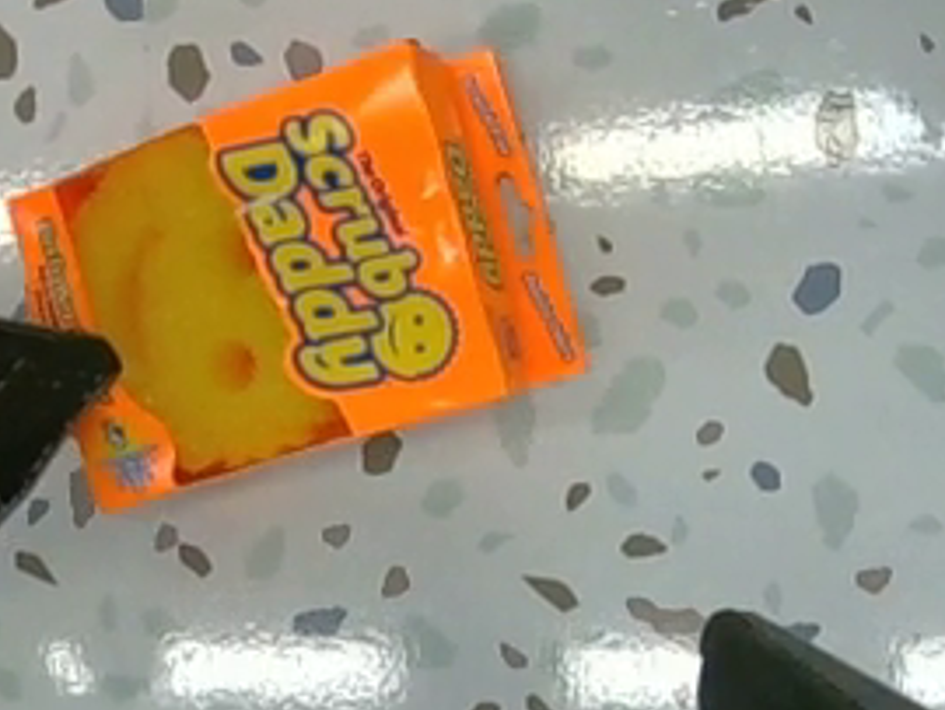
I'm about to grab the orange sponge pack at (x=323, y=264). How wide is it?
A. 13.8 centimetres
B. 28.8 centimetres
A
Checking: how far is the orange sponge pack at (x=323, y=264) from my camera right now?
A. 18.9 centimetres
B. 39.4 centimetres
B
